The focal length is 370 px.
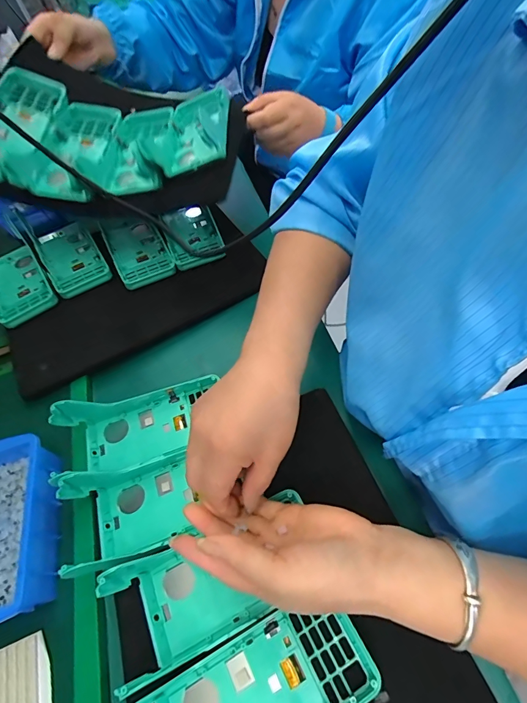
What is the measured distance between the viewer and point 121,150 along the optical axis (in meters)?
0.482

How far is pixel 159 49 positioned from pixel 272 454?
30.42 inches

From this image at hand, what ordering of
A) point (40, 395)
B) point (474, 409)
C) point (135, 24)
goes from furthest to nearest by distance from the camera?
point (135, 24), point (40, 395), point (474, 409)

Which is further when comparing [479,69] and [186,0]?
[186,0]

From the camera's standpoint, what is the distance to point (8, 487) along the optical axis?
361 millimetres

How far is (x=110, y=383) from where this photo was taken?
0.451 m

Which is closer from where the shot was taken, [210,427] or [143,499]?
[210,427]

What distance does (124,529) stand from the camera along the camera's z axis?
0.345 meters

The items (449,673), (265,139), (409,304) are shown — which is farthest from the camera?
(265,139)

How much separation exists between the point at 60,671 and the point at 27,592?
0.071 meters

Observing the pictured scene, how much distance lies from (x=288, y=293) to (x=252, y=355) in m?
0.062

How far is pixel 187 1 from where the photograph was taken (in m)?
0.675

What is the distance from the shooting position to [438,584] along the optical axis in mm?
217

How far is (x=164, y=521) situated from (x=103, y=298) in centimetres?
30.2

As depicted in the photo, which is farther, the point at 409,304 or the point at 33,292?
the point at 33,292

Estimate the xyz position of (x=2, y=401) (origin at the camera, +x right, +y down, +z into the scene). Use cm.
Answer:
(-30.5, 5.9, 43.2)

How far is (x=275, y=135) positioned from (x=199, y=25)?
0.432m

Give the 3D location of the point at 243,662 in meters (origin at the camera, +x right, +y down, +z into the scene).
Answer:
(-0.016, 0.237, 0.282)

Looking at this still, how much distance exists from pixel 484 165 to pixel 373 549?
23.4 centimetres

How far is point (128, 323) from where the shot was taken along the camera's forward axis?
1.482 feet

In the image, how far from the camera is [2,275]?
536mm

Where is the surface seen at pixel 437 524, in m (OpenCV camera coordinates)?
(0.152, 0.151, 0.324)

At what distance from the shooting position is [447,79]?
0.197m
